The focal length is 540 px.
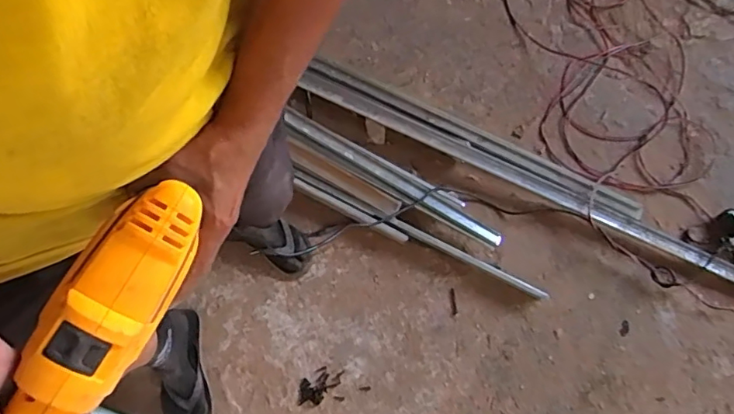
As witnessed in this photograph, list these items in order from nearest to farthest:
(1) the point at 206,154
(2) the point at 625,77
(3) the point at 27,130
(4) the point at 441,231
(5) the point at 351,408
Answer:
(3) the point at 27,130 < (1) the point at 206,154 < (5) the point at 351,408 < (4) the point at 441,231 < (2) the point at 625,77

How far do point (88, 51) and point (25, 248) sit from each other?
0.832 feet

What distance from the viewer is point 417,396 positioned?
1.13m

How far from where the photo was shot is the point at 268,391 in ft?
3.62

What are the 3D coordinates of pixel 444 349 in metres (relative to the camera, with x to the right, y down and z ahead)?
(0.165, 0.306, 1.168)

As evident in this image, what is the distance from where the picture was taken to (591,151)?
54.24 inches

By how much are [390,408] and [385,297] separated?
23.0 cm

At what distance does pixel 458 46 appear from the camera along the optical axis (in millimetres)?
1432

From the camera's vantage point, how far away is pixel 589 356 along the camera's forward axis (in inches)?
46.75

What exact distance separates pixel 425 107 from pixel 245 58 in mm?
990

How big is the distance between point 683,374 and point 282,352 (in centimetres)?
85.5

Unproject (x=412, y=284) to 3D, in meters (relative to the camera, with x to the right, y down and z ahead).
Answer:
(0.100, 0.173, 1.207)

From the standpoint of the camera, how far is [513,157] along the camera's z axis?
132.2cm

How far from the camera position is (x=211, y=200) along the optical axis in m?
0.42

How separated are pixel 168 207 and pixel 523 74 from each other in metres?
1.26

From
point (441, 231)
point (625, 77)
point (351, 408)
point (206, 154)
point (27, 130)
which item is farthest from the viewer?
point (625, 77)

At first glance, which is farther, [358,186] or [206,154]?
[358,186]

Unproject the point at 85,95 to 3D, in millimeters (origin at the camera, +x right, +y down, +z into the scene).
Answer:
(-134, -53, 252)

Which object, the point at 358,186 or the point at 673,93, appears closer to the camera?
the point at 358,186

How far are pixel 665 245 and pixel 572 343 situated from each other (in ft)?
1.08

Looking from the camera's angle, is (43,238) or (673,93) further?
(673,93)

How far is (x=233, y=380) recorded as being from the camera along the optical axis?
1099mm

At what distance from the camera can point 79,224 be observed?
0.43 meters
